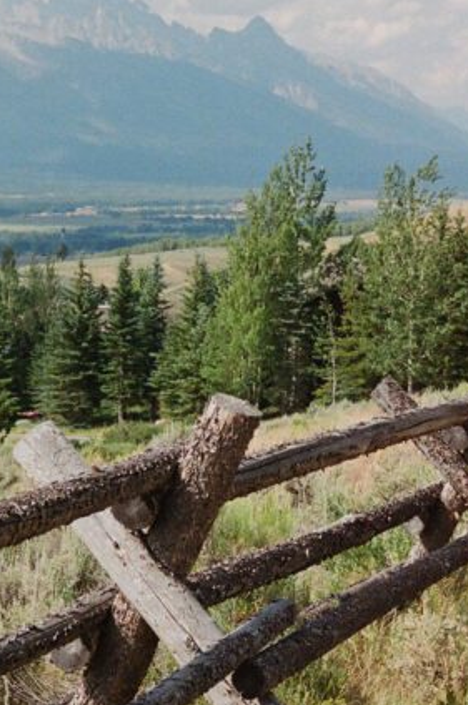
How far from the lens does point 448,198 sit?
57707mm

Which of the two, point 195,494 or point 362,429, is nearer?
point 195,494

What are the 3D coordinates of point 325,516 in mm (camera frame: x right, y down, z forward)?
(580, 1039, 7405)

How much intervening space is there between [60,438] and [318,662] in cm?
179

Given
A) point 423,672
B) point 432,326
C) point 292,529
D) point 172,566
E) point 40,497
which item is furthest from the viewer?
point 432,326

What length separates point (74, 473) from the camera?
383 cm

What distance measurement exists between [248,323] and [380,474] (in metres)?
51.6

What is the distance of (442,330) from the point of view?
5769 centimetres

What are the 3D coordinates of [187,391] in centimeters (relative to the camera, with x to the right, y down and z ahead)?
(-291, 244, 7240)

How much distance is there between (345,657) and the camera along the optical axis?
5.15 m

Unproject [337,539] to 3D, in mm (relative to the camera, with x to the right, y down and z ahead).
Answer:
(440, 798, 4987)

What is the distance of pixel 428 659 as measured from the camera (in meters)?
4.83

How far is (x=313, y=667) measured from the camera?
4909mm

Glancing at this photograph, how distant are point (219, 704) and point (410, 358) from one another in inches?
2180

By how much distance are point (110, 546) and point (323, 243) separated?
61.6 m

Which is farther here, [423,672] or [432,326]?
[432,326]

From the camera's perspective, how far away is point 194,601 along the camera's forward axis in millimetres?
3746

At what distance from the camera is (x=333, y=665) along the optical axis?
500 centimetres

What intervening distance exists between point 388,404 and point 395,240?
2119 inches

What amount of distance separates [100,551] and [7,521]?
0.71 meters

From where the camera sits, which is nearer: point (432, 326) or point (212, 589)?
point (212, 589)

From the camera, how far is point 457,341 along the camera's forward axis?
58934 mm

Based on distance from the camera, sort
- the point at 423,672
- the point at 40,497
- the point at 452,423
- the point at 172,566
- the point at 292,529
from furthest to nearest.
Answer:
the point at 292,529, the point at 452,423, the point at 423,672, the point at 172,566, the point at 40,497
